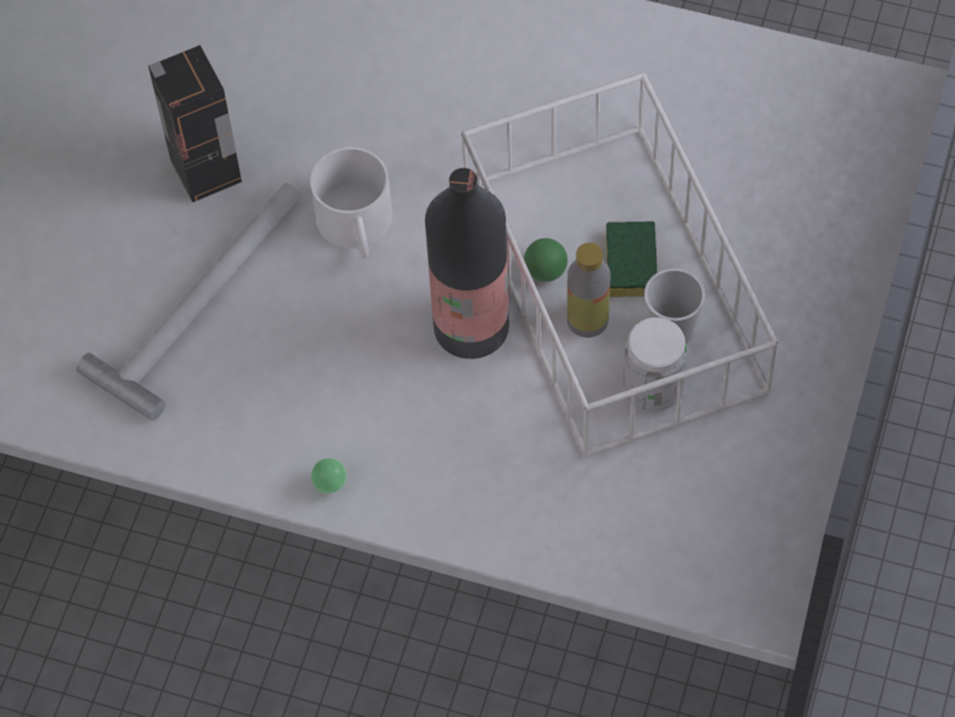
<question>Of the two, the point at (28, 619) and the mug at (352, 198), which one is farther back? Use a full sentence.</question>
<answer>Looking at the point at (28, 619) and the mug at (352, 198), the one further back is the point at (28, 619).</answer>
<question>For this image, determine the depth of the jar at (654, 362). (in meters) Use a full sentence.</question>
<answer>The jar at (654, 362) lies at roughly 2.82 m from the camera.</answer>
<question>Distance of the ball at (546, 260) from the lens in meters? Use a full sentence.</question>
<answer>Along the camera's viewing axis, the ball at (546, 260) is 2.95 m out.</answer>
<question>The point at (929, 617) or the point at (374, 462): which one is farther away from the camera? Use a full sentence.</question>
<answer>Of the point at (929, 617) and the point at (374, 462), the more distant from the viewpoint is the point at (929, 617).</answer>
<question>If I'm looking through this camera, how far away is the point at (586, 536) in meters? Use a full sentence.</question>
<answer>The z-distance from the camera to the point at (586, 536) is 2.83 m.</answer>
